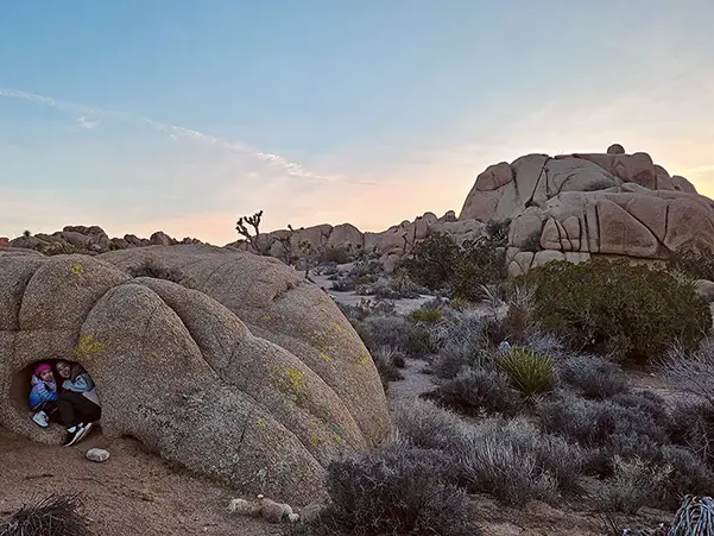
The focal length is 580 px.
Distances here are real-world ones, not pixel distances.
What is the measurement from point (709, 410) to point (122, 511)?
698 centimetres

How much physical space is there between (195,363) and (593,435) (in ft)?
17.8

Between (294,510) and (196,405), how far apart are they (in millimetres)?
1407

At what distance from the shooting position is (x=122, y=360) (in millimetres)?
5822

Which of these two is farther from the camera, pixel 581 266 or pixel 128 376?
pixel 581 266

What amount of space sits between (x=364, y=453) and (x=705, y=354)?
821cm

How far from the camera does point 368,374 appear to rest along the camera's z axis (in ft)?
26.1

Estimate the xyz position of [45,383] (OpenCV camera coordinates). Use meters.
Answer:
(-3.25, 1.20, 6.01)

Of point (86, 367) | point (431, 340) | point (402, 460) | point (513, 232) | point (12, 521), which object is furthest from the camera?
point (513, 232)

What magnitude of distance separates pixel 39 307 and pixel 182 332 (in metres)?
1.57

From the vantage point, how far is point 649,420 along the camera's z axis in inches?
324

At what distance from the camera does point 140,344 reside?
232 inches

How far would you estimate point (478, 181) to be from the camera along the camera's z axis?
60.8 metres

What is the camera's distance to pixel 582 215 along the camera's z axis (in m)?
33.8

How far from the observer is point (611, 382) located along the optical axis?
1073 centimetres

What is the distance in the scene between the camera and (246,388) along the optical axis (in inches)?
234

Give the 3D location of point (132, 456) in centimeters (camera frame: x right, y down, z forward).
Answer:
(-212, 178, 545)

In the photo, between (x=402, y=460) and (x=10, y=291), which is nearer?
(x=402, y=460)

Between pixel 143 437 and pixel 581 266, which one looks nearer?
pixel 143 437

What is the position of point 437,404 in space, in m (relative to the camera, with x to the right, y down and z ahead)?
(1.34, 2.27, 9.69)

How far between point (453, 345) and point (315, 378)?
732 centimetres

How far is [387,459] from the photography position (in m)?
4.97

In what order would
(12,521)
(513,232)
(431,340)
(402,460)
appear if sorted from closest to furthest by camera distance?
(12,521), (402,460), (431,340), (513,232)
